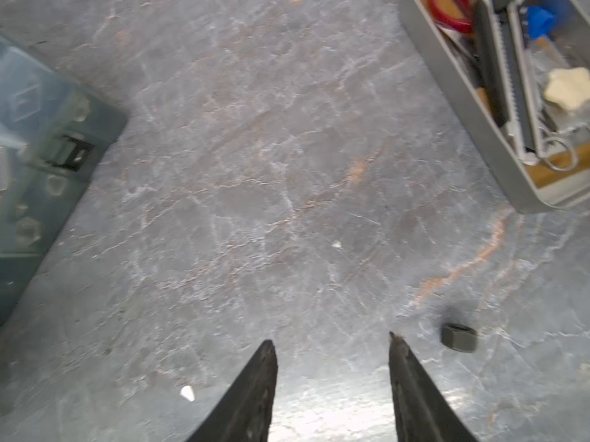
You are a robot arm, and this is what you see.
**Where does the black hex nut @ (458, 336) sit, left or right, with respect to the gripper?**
right

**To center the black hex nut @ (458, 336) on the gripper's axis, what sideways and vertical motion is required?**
8.3 cm to the right and 5.2 cm down

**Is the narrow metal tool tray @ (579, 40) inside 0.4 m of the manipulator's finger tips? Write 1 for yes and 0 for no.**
1

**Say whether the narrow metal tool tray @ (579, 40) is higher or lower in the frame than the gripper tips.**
higher

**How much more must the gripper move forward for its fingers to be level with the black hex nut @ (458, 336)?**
4.7 cm

